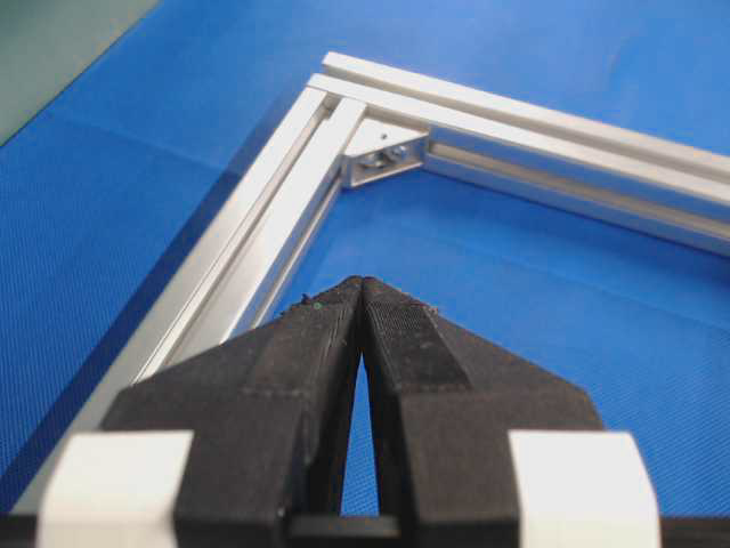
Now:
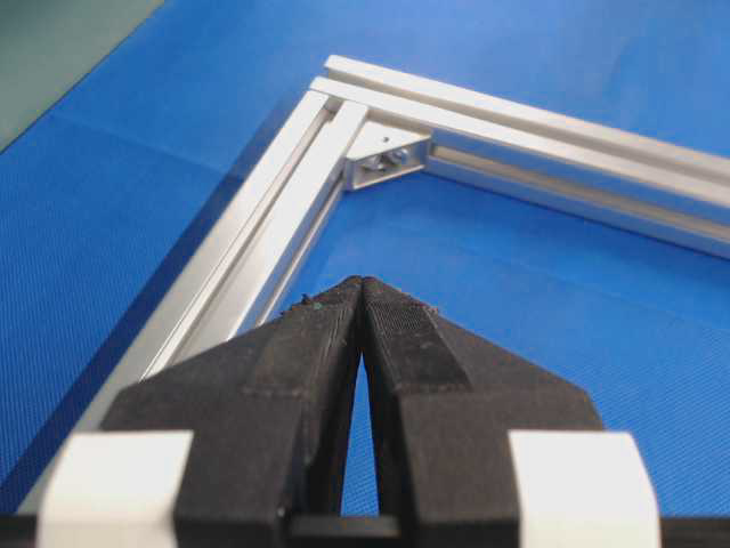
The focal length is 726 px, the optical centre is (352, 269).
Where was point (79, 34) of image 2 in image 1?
[76, 32]
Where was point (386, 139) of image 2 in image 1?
[384, 136]
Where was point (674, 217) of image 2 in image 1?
[674, 215]
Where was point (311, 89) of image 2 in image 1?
[309, 86]
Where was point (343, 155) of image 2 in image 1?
[341, 152]
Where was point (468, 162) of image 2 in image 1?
[466, 160]
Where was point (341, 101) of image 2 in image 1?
[339, 98]
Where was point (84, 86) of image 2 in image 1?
[82, 84]
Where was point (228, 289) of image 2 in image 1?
[225, 288]
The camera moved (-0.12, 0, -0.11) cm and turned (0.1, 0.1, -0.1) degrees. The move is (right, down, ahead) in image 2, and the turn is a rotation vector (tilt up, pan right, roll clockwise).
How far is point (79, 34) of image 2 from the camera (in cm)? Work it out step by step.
Match in image 1: (76, 32)
Lens distortion: small
Corrected for the turn = (76, 32) rotated by (-0.1, -0.1, 0.1) degrees = (75, 33)
Disparity in x = 75 - 79 = -4 px, too small to triangulate
Depth ≈ 35.7 cm
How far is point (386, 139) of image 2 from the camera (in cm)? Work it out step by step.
Match in image 1: (384, 136)
Lens distortion: small
Corrected for the turn = (384, 136) rotated by (-0.1, -0.1, 0.1) degrees = (383, 137)
Disparity in x = 383 - 386 = -3 px, too small to triangulate
Depth ≈ 29.7 cm
